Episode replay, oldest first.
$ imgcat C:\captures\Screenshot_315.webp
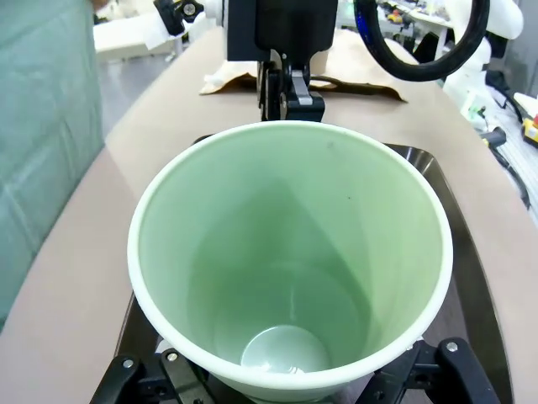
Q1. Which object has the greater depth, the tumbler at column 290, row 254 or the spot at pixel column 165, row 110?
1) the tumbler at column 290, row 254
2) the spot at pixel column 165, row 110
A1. 2)

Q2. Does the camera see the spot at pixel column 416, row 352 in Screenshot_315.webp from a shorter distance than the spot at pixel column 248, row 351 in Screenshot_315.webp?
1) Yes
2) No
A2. 1)

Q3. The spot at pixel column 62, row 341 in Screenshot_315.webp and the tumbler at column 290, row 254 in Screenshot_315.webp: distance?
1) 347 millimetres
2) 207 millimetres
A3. 2)

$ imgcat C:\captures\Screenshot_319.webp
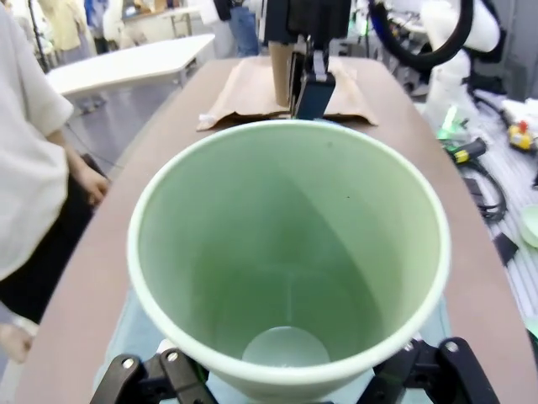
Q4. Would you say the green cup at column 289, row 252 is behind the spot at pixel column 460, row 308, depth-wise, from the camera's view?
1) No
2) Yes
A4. 1)

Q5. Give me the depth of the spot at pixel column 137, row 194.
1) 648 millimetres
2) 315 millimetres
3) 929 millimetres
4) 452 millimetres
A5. 4)

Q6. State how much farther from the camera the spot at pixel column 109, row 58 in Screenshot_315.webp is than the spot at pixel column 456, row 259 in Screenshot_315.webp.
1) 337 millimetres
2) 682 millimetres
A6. 2)

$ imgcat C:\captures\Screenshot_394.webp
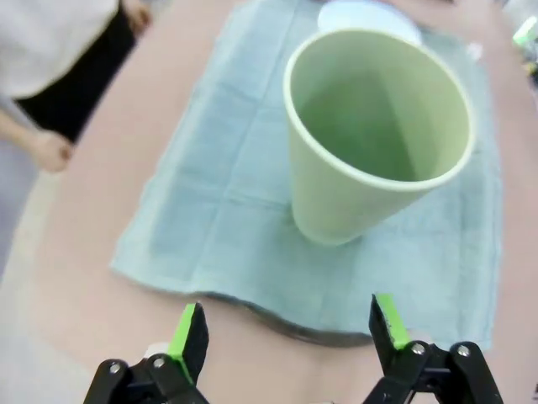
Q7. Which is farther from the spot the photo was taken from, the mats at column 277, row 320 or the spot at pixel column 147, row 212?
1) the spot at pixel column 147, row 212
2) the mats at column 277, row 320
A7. 1)

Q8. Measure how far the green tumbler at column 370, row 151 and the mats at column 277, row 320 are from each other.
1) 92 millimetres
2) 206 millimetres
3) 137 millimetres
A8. 3)

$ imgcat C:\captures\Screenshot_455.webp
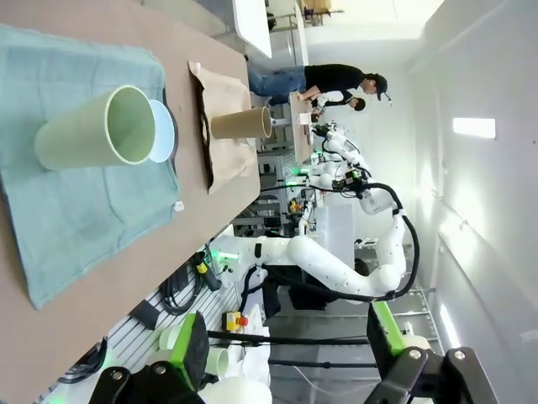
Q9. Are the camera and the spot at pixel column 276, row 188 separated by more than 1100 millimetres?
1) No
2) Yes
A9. 2)

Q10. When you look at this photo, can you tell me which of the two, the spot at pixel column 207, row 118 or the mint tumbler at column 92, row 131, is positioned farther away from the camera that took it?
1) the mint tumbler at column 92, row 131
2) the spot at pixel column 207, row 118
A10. 2)

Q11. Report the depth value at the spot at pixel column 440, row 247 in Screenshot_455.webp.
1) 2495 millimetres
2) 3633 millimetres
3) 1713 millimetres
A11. 2)

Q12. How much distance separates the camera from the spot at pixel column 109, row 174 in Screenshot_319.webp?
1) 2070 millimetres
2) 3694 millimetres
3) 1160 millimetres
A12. 1)

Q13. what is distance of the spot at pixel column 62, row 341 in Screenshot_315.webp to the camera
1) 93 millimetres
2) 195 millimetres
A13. 2)

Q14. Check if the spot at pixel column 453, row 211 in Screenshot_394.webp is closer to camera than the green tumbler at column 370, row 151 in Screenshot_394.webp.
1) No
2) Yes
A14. 1)

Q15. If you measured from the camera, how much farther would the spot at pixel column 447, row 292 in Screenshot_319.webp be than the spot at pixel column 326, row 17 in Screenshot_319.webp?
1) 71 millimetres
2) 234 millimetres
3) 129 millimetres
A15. 1)

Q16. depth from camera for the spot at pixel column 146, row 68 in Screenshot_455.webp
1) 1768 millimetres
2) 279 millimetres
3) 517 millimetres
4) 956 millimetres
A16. 3)

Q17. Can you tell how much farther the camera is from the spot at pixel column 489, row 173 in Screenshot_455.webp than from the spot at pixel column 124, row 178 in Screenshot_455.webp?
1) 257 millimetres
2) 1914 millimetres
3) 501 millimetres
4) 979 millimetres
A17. 2)

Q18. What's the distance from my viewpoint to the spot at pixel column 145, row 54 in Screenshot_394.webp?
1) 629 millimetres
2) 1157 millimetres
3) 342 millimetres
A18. 3)

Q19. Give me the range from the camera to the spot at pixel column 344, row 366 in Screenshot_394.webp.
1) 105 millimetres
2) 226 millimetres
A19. 2)

